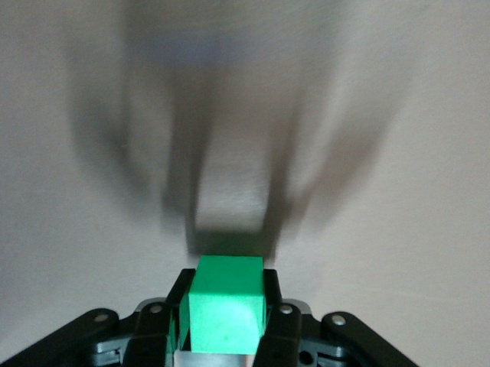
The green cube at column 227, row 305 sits 12.8 centimetres from the camera.
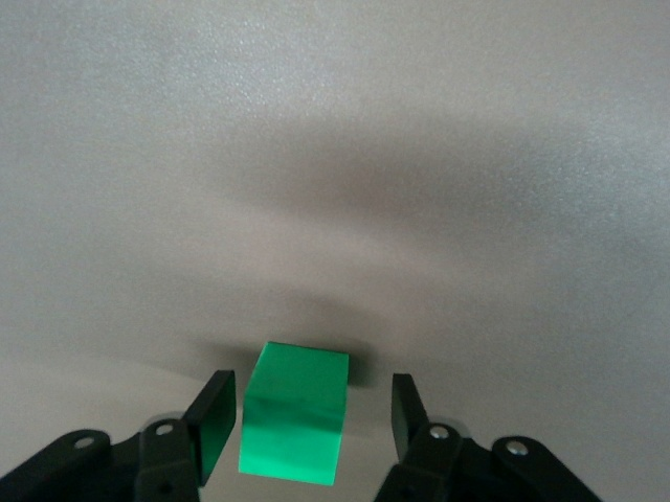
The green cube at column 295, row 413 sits 12.6 centimetres from the camera.
